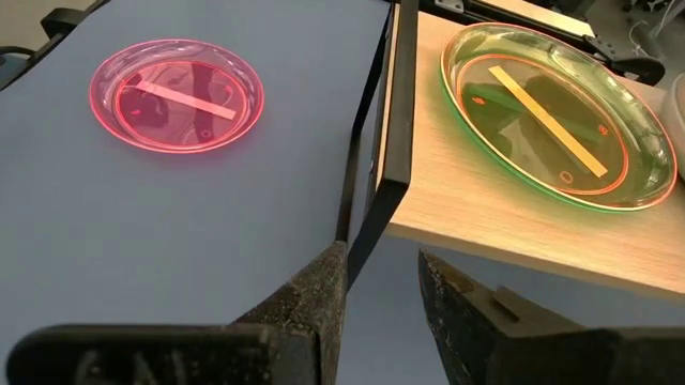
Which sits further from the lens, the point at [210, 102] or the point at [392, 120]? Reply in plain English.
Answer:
The point at [210, 102] is further.
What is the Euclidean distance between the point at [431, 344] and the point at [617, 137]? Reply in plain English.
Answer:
Around 200 mm.
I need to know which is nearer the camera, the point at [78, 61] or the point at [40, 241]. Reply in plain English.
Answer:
The point at [40, 241] is nearer the lens.
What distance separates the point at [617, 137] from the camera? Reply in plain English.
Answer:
Close to 231 mm.
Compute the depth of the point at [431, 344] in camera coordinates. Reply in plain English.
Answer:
Looks like 276 mm.
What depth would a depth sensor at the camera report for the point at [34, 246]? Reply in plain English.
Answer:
Its depth is about 246 mm.
